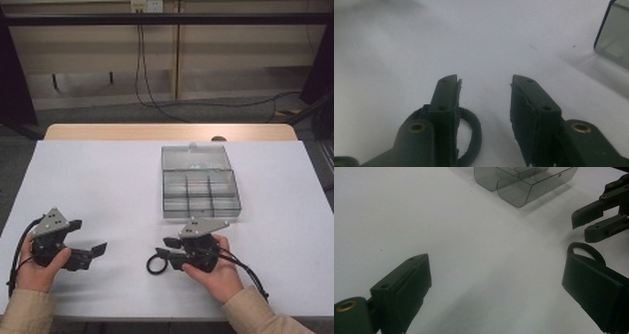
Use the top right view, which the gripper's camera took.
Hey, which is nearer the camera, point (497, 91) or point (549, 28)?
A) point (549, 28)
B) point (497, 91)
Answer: B) point (497, 91)
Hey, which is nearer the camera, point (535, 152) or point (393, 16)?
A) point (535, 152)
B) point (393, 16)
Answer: A) point (535, 152)
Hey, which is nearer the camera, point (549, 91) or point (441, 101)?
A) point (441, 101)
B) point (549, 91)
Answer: A) point (441, 101)
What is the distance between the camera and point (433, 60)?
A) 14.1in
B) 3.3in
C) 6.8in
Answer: C) 6.8in
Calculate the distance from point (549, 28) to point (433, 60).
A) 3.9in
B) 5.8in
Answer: A) 3.9in
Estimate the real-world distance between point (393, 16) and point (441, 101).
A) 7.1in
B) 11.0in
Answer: A) 7.1in
